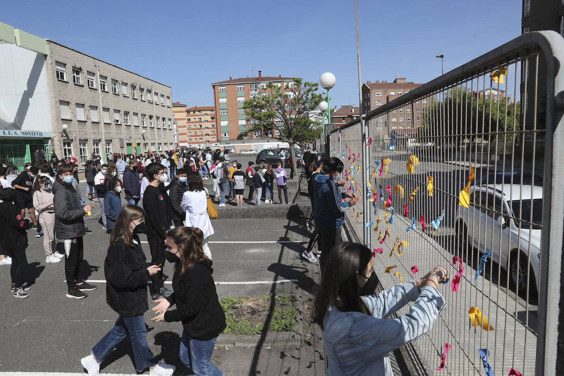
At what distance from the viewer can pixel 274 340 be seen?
14.1 feet

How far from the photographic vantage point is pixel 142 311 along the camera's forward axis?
3742 millimetres

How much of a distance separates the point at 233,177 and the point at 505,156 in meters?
11.8

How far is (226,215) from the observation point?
11453 mm

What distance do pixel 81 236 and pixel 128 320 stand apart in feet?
9.06

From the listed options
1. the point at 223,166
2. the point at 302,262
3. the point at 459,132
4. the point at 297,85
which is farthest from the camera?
the point at 297,85

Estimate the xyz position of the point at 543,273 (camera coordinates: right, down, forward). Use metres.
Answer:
(0.93, 0.31, 1.37)

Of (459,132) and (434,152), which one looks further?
(434,152)

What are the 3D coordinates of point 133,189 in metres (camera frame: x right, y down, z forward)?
(-4.36, 0.04, 11.34)

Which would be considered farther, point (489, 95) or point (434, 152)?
point (434, 152)

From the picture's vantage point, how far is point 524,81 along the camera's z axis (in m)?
1.53

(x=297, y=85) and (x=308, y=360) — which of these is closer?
(x=308, y=360)

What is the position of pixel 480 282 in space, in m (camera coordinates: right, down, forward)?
(1.01, 0.48, 1.98)

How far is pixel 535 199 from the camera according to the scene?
1475 mm

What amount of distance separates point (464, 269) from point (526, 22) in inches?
1710

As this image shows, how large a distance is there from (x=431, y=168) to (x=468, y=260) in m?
0.71

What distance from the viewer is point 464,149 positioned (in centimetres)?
204

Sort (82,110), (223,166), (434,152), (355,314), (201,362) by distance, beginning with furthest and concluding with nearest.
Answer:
(82,110)
(223,166)
(201,362)
(434,152)
(355,314)

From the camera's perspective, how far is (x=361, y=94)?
15.6 feet

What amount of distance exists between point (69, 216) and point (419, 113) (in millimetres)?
5166

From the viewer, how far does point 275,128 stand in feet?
126

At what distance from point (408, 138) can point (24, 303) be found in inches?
228

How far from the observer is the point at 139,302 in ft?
12.2
